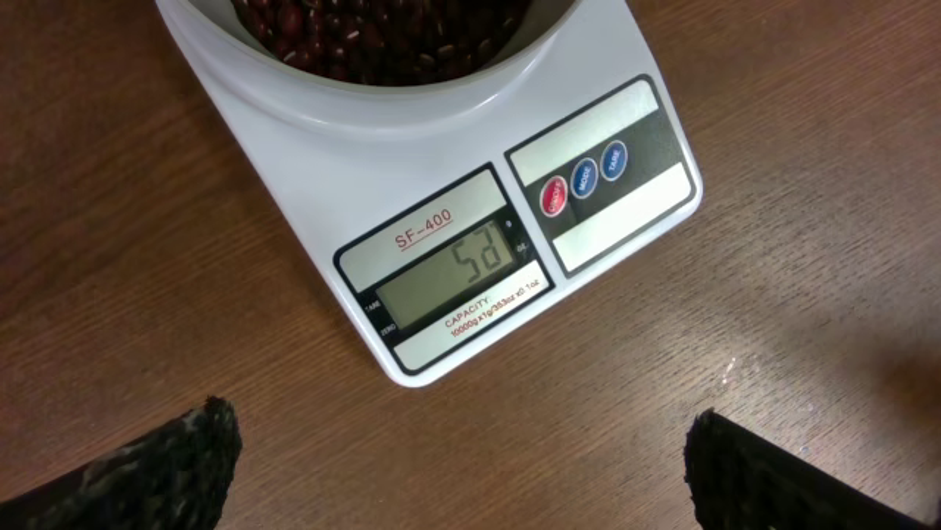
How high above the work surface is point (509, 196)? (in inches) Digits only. 0.8
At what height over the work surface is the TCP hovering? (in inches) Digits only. 4.1
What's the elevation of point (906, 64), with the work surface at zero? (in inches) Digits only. 0.0
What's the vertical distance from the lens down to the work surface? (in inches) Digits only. 7.7
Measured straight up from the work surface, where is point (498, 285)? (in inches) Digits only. 0.7
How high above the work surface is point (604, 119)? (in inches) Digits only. 0.8
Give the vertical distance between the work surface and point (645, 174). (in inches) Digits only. 0.7
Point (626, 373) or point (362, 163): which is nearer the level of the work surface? point (626, 373)
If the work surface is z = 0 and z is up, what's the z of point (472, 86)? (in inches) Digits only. 1.4
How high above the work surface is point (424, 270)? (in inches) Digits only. 0.7
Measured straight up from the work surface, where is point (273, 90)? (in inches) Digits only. 1.4
